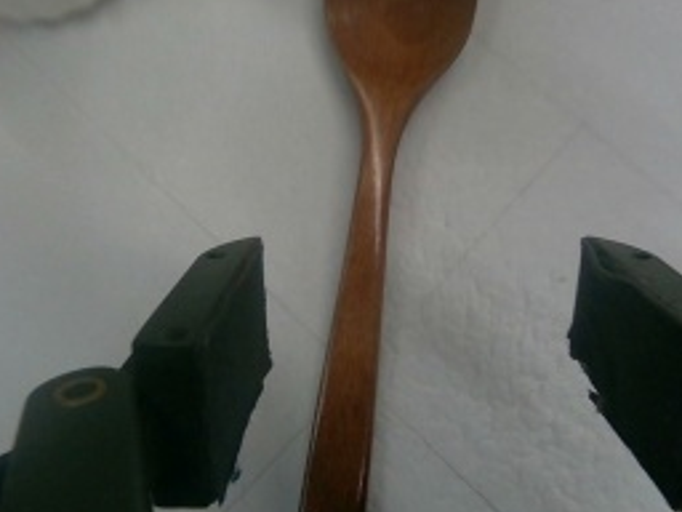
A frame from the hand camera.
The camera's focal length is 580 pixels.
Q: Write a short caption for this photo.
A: Brown wooden spoon between gripper jaws
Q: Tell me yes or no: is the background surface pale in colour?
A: Yes, the background surface is pale.
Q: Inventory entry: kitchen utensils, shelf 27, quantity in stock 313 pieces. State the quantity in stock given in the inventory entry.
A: The quantity in stock is 313 pieces.
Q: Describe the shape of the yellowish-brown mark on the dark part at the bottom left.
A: A small oval ring
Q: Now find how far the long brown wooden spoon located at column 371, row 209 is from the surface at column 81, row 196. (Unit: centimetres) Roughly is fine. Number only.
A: 8
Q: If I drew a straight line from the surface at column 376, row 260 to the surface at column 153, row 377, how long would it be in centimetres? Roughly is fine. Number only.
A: 8
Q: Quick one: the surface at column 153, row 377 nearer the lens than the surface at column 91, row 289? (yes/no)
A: yes
